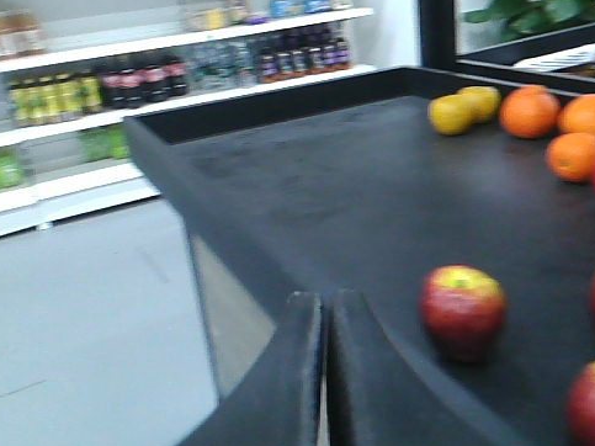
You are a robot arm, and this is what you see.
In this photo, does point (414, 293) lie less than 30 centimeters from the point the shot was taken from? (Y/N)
N

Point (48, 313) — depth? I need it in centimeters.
~206.1 centimeters

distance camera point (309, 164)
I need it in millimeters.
~1095 millimeters

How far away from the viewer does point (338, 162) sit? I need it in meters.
~1.096 meters

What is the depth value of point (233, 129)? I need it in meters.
~1.345 meters

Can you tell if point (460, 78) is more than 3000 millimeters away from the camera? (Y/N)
N

